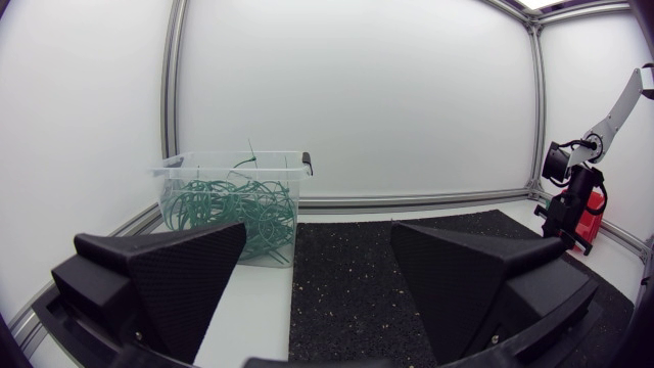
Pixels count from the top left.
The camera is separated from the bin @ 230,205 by 32.8 centimeters.
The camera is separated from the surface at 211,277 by 7.2 centimeters.
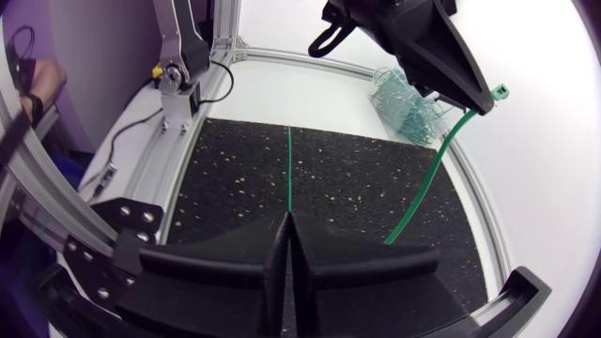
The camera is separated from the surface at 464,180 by 45.5 centimeters.
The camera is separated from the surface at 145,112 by 40.2 centimeters.
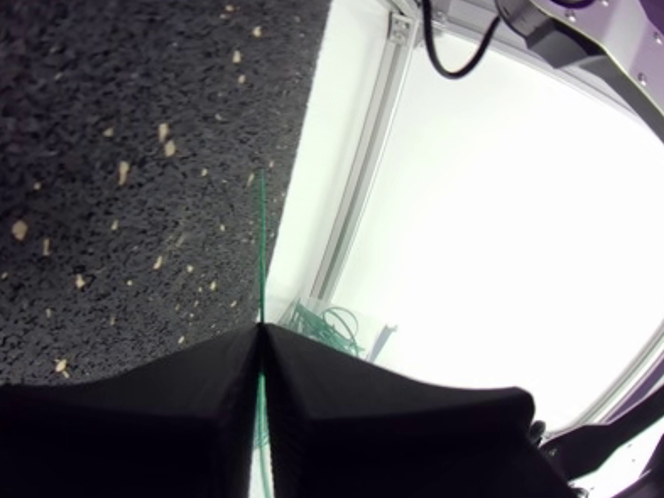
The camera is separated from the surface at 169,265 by 15.3 centimeters.
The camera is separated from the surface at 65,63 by 6.4 centimeters.
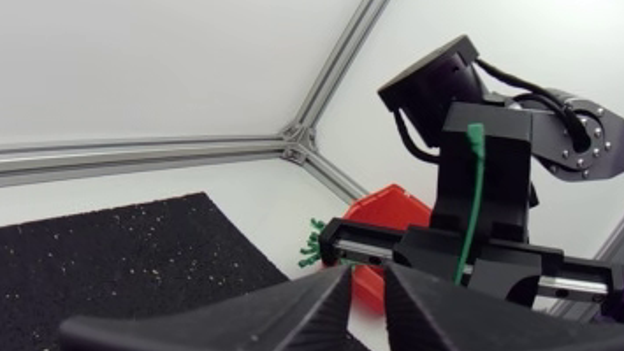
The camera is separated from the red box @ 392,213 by 73.3 centimeters.
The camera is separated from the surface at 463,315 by 5.7 centimeters.
